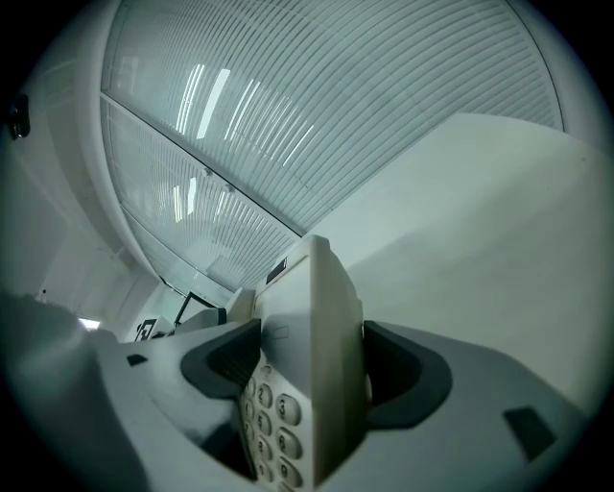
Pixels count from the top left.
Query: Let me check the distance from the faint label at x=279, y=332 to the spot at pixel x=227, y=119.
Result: The straight-line distance between the faint label at x=279, y=332 and the spot at pixel x=227, y=119 is 53.9 cm.
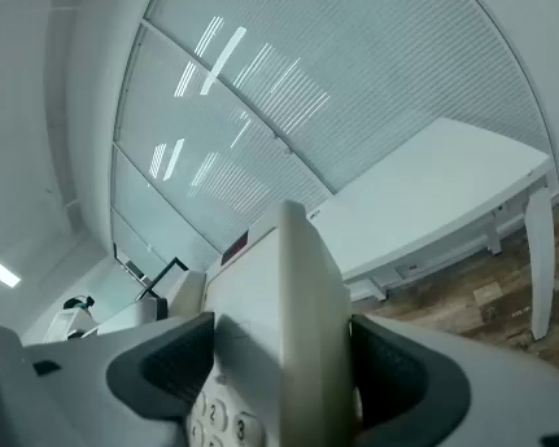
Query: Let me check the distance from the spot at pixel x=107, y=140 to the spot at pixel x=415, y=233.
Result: The straight-line distance between the spot at pixel x=107, y=140 and the spot at pixel x=415, y=233 is 241.8 cm.
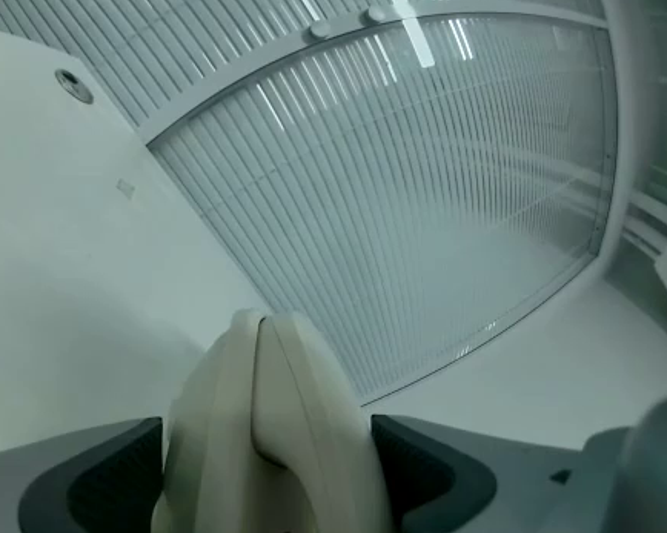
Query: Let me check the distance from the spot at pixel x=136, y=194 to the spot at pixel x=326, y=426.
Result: The straight-line distance between the spot at pixel x=136, y=194 and the spot at pixel x=326, y=426 is 29.4 cm.
